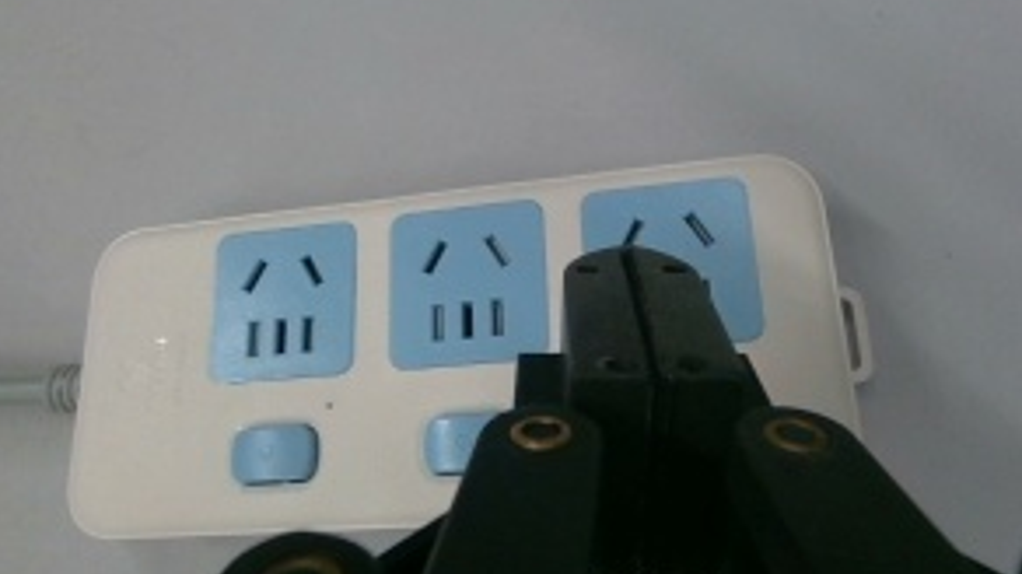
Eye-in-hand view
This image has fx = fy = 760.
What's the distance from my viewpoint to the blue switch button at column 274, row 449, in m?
~0.157 m
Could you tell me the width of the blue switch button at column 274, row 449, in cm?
~1.2 cm
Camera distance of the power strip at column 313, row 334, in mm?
~163 mm
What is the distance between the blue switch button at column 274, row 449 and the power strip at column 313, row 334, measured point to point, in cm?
~2.5 cm
